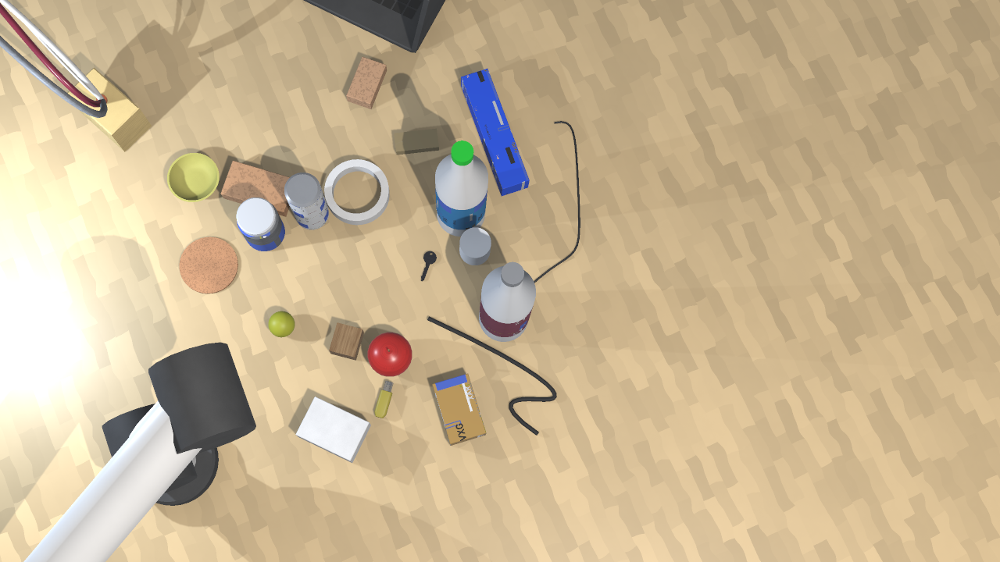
> Please give distance of the point at (503, 355) from the bowl located at (193, 177). (in centimetres) Format: JSON
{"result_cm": 56}
> Compute the norm of the vector from the can located at (306, 200) to the box located at (255, 186). (in centimetres) Format: JSON
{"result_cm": 15}
> What distance is the bowl located at (193, 177) from the camera at? (in centimetres) Format: JSON
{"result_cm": 195}
> Give the 3D distance separating the point at (726, 44) and the point at (406, 360). (in centimetres) Format: JSON
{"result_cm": 74}
> I'm wondering how far the point at (467, 216) is from the point at (350, 429). (in centimetres) Format: JSON
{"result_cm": 36}
